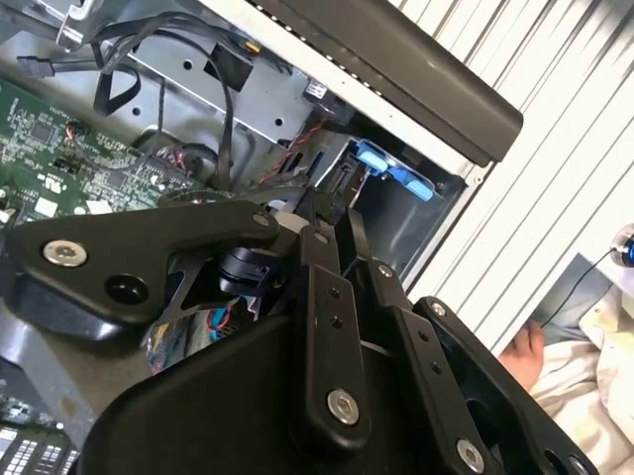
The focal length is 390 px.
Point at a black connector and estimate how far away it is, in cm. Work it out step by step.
Location: (34, 66)
Opposite edges: (20, 67), (52, 67)
Span in pixels = 52 - 20 = 32 px
Real span ≈ 2.1 cm
Depth = focal length × real span / span in pixels = 390 × 2.1 / 32 = 25.6 cm
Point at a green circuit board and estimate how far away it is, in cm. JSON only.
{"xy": [50, 180], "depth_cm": 29.8}
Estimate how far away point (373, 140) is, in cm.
21.1
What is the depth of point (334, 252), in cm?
12.1
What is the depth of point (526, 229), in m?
0.436
